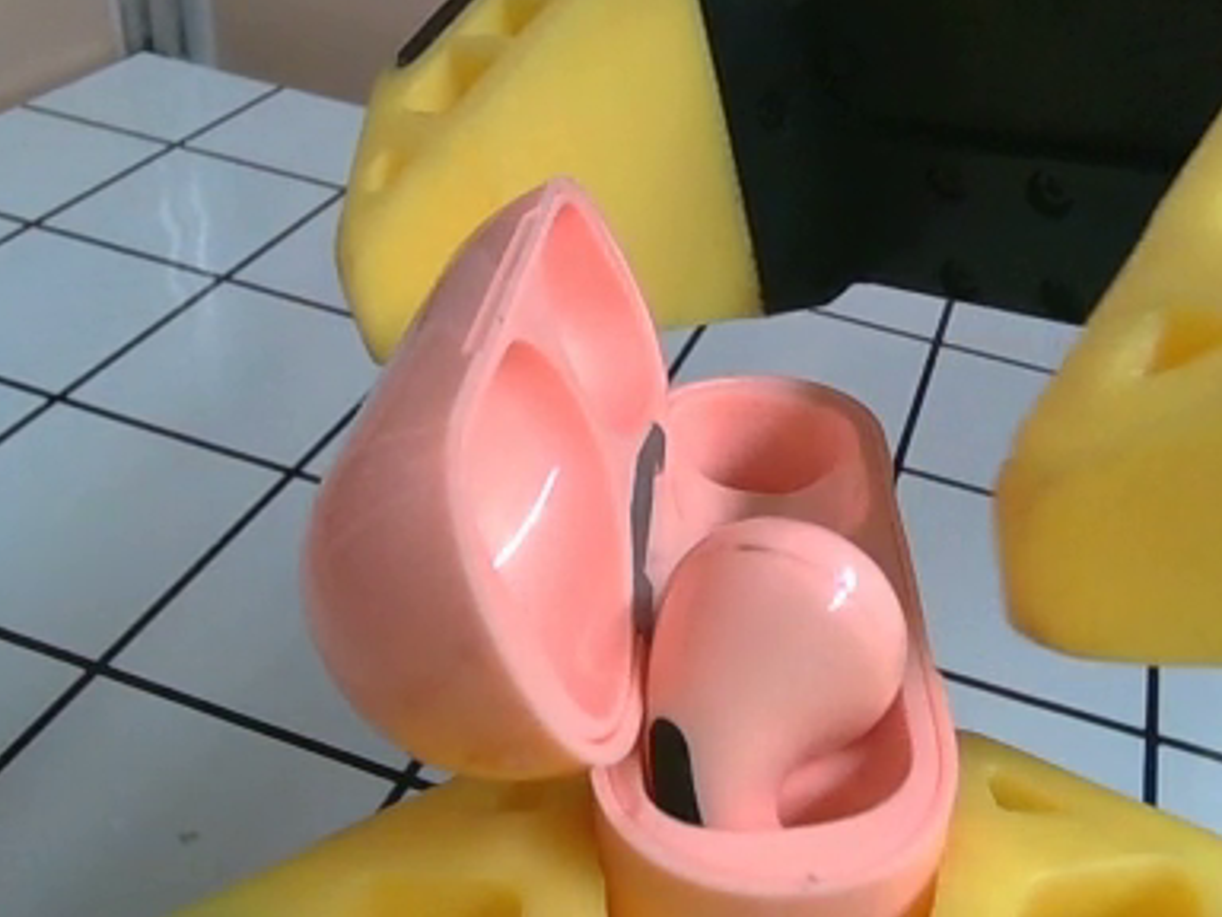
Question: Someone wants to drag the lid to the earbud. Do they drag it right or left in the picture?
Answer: Right.

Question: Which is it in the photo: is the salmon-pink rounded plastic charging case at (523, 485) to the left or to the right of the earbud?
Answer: Left.

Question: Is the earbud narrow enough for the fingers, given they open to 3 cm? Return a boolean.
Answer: True

